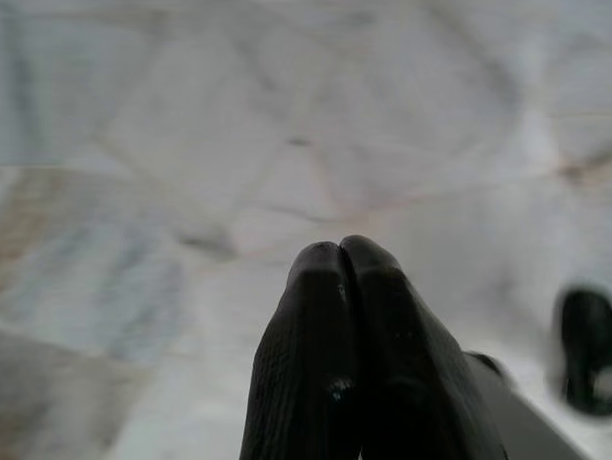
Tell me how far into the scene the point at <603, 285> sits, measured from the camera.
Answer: 24.5 in
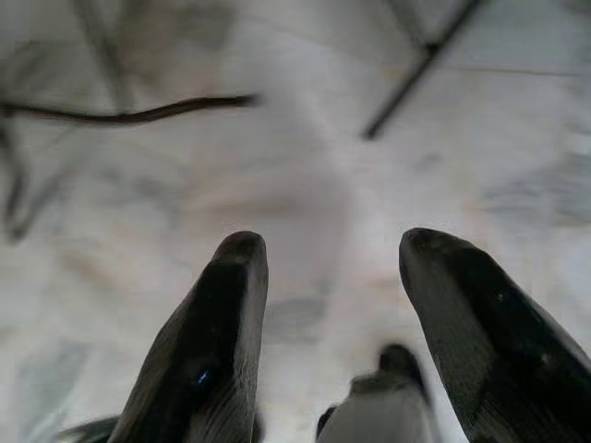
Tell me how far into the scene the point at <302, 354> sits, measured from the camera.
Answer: 25.6 in
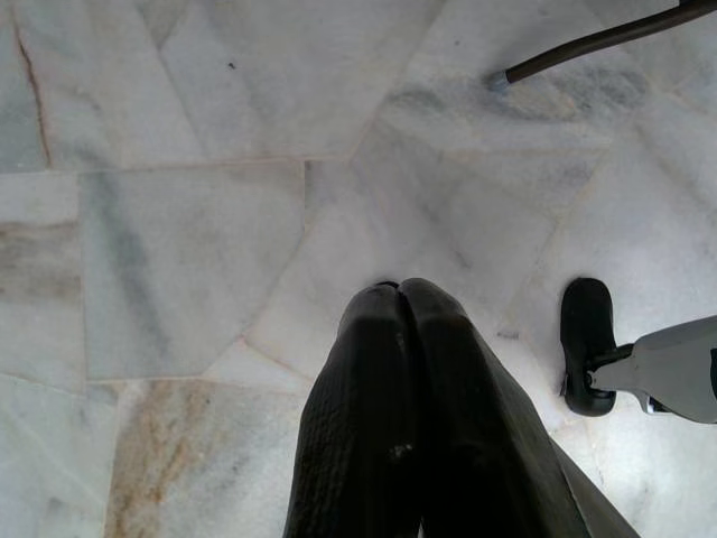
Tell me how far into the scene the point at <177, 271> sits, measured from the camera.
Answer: 27.2 in
